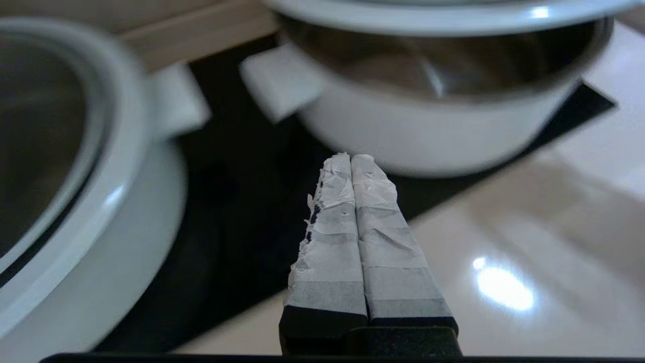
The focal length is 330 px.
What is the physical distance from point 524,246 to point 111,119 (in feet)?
1.252

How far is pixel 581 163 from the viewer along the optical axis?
1.213 ft

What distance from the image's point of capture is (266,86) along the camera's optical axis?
301 mm

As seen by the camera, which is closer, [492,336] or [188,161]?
[492,336]

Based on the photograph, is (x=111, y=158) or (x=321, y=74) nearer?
(x=111, y=158)

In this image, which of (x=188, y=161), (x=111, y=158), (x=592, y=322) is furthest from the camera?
(x=188, y=161)

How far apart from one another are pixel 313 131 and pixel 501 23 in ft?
0.709

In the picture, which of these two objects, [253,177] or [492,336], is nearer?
[492,336]

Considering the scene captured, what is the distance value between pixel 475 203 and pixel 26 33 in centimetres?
47.1

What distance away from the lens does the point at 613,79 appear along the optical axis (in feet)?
1.448

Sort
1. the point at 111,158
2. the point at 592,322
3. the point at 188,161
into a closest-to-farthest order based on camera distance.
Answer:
the point at 111,158, the point at 592,322, the point at 188,161

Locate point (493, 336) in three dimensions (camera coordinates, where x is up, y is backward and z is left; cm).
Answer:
(-12.6, -27.1, -14.2)

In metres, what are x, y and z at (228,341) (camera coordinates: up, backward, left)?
(-0.128, -0.269, 0.078)

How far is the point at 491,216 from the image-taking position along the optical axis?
1.087 feet

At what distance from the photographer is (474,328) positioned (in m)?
0.274

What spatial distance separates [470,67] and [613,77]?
0.205 meters

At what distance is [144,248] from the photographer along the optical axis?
277mm

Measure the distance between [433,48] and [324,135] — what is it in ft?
0.685

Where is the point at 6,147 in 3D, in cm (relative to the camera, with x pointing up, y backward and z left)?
(3.5, -30.0, 29.3)

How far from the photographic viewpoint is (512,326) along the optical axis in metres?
0.275

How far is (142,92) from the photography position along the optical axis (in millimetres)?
269

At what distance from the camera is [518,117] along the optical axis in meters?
0.300

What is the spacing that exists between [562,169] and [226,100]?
0.414 m
